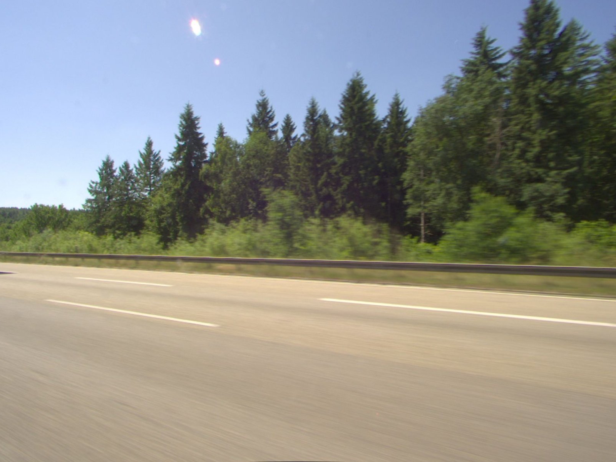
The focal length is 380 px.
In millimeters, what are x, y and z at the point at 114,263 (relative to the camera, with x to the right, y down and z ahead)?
(-11948, 1943, 22853)

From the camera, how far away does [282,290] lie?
12.1m

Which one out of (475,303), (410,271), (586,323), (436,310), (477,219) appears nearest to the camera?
(586,323)

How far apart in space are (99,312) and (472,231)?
15.9m

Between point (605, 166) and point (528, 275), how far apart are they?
4166 centimetres

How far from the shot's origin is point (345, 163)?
4851 centimetres

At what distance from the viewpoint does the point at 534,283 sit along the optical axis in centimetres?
1197

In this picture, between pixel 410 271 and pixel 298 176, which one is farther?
pixel 298 176

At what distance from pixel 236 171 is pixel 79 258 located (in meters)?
37.2

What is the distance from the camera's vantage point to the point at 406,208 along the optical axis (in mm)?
50676

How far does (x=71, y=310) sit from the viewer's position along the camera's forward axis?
818cm

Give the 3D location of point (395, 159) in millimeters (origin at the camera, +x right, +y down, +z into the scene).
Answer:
(13345, -10477, 58659)

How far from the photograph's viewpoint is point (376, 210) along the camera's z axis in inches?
1861

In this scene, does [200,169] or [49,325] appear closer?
[49,325]

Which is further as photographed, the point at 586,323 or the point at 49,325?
the point at 586,323

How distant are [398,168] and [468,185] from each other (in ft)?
50.9

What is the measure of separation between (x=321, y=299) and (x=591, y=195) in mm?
39128

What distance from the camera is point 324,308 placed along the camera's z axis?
28.9 ft

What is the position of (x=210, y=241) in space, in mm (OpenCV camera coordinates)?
(-6361, 652, 24378)

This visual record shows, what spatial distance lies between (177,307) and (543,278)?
11.1 meters

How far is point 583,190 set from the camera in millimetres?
38428

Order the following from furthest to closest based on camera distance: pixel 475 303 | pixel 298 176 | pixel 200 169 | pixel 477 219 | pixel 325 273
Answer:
pixel 200 169 → pixel 298 176 → pixel 477 219 → pixel 325 273 → pixel 475 303

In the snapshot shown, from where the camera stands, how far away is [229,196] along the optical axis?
63927 mm
